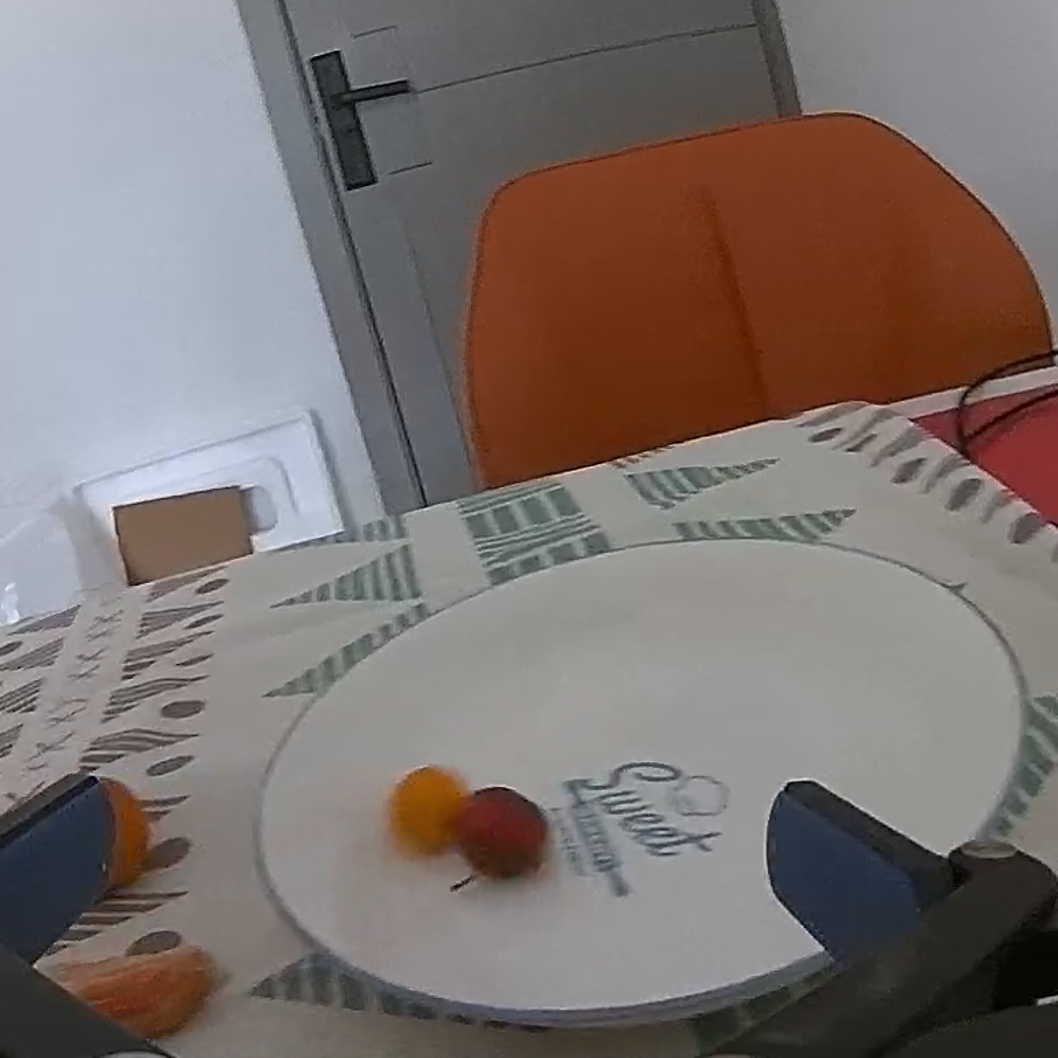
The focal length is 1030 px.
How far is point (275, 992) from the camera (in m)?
0.25
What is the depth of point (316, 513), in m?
1.79
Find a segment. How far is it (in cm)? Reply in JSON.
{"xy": [148, 987], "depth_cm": 24.1}
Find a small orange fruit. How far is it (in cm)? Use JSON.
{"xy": [429, 805], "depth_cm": 27.3}
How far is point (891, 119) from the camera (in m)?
1.28
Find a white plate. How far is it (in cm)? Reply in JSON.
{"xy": [819, 624], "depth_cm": 30.0}
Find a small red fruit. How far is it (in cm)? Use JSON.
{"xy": [504, 830], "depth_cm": 26.0}
